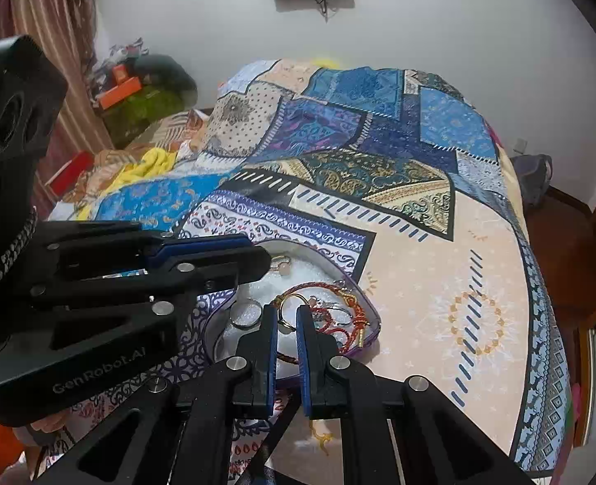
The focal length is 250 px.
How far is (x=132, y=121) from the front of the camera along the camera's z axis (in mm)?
1206

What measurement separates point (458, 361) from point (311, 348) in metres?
0.13

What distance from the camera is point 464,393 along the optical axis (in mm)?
120

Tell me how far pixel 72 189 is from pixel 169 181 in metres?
0.86

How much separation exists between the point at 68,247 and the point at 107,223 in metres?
0.04

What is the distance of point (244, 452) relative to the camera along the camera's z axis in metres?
0.10

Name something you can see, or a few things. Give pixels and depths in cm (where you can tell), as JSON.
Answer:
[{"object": "silver ring", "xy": [246, 314]}, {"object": "patchwork quilt", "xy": [434, 308], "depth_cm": 16.6}, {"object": "thin gold hoop", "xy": [289, 327]}, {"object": "red braided bracelet", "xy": [311, 285]}]

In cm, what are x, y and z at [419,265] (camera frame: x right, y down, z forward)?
(10.0, 1.8, 19.2)

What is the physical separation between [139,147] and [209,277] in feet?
3.73

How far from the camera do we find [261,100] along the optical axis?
0.55 meters

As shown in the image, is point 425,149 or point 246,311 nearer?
point 246,311

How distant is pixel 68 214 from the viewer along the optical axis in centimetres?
58.6

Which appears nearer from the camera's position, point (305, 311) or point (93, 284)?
point (93, 284)

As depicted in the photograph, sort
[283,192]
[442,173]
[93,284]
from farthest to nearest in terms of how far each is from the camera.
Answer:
[442,173] > [283,192] > [93,284]

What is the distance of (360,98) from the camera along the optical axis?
562 millimetres

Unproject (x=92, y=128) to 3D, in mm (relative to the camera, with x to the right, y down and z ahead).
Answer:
(-1421, -828, 1219)

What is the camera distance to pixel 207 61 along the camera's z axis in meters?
1.26

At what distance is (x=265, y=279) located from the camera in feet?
0.55
